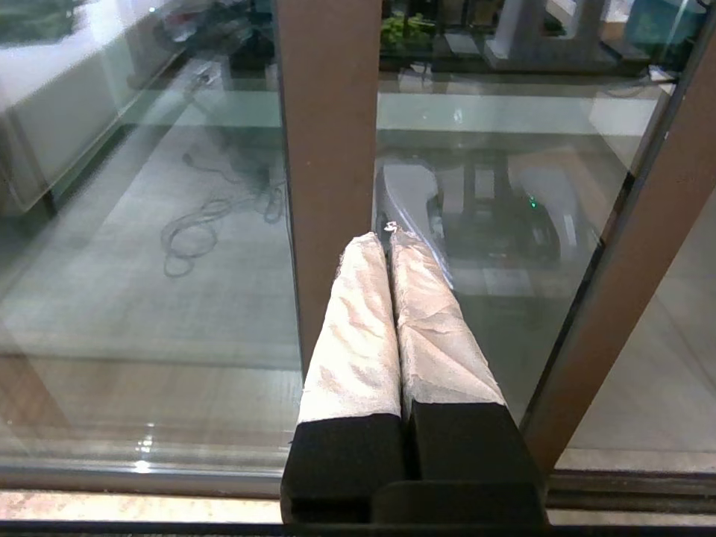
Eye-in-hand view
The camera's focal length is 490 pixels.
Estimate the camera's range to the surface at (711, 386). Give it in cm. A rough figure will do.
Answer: The z-distance from the camera to the surface at (711, 386) is 82 cm.
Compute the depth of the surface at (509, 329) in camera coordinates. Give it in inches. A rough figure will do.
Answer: Seen from the camera, the surface at (509, 329) lies at a depth of 28 in.
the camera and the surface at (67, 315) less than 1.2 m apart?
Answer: Yep.
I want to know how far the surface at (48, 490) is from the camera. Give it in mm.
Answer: The camera sees the surface at (48, 490) at a depth of 975 mm.
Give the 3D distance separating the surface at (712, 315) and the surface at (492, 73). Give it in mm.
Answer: Going straight from the surface at (712, 315) to the surface at (492, 73) covers 515 mm.
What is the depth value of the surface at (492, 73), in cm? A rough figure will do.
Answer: From the lens, the surface at (492, 73) is about 46 cm away.
